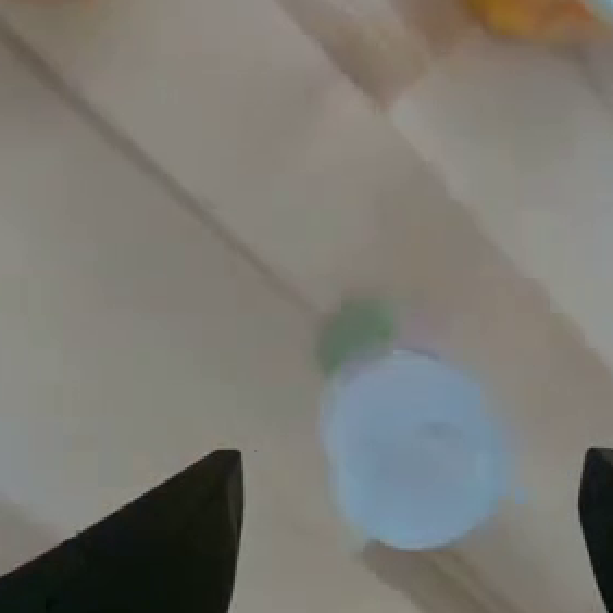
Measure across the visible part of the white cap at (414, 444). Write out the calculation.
Real size ≈ 3.7 cm
Edges: (395, 350), (436, 545)
Apparent size = √((436 - 395)² + (545 - 350)²) = 199 px
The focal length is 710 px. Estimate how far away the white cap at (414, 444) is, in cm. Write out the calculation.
Distance = focal length · real size / apparent size = 710 · 3.7 / 199 = 13.2 cm
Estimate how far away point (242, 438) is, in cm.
18.6
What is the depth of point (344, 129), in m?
0.161
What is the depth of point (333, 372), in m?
0.182
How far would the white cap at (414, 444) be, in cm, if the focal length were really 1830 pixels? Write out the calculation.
Distance = focal length · real size / apparent size = 1830 · 3.7 / 199 = 34.0 cm
